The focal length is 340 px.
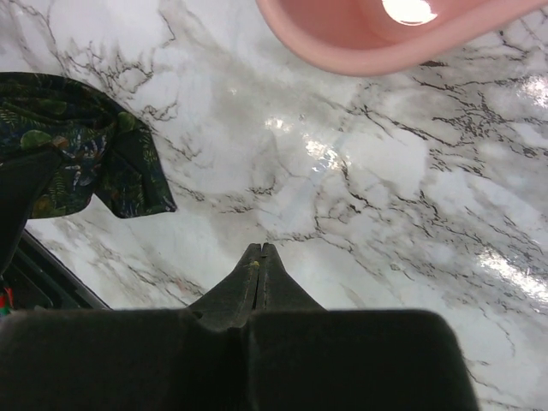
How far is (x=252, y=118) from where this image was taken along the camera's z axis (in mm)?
184

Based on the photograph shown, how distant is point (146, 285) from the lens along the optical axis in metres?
0.278

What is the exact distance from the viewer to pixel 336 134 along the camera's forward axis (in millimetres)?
166

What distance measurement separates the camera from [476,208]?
14.9 cm

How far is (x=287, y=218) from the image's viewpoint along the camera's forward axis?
195 millimetres

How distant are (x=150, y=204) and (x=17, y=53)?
0.160 m

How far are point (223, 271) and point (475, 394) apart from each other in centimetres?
21.3

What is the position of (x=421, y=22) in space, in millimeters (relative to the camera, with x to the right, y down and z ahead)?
(58, -73, 132)

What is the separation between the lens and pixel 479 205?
0.149m

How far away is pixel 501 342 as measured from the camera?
16.4cm

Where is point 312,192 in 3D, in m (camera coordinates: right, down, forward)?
(0.020, -0.008, 0.183)

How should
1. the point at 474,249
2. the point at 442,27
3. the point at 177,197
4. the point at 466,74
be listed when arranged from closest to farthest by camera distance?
the point at 442,27, the point at 466,74, the point at 474,249, the point at 177,197

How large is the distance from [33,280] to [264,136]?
32.7 cm

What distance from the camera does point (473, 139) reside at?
0.141m

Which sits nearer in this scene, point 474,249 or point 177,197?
point 474,249

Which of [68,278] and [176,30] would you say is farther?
[68,278]

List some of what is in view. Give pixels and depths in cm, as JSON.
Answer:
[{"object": "pink tray", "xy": [360, 51], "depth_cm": 7.2}]

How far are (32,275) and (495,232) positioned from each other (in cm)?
41.8
